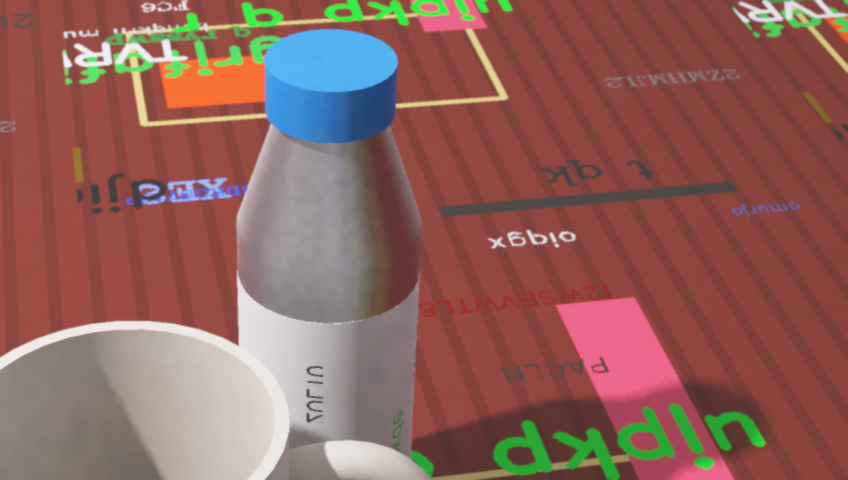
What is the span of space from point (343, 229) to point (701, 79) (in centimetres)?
33.1

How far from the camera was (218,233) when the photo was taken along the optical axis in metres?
0.575

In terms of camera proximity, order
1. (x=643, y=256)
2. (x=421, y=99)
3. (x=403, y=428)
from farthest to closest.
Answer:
(x=421, y=99), (x=643, y=256), (x=403, y=428)

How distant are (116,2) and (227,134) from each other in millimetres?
121

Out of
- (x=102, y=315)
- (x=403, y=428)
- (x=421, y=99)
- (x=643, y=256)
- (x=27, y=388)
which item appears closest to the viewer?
(x=27, y=388)

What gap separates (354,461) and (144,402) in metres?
0.058

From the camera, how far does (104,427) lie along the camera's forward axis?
15.51 inches

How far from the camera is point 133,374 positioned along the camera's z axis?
387mm

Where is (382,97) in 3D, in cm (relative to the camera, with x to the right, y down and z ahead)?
(-0.9, -3.2, 37.5)

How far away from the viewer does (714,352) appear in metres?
0.531

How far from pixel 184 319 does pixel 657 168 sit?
0.192 meters

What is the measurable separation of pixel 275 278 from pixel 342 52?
55 mm

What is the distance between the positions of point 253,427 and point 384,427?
0.050m

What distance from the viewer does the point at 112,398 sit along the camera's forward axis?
1.279ft

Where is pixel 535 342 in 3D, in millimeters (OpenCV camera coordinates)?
(35, 32, 531)

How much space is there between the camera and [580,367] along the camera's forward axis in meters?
0.522

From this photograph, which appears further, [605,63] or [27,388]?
[605,63]

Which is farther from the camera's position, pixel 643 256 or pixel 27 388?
pixel 643 256

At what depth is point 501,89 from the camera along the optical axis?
0.667m

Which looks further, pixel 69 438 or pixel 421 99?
pixel 421 99

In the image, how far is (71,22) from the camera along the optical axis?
70.0cm

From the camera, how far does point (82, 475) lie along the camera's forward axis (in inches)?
15.72

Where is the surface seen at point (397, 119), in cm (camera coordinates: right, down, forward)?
(-1.0, -4.6, 64.4)
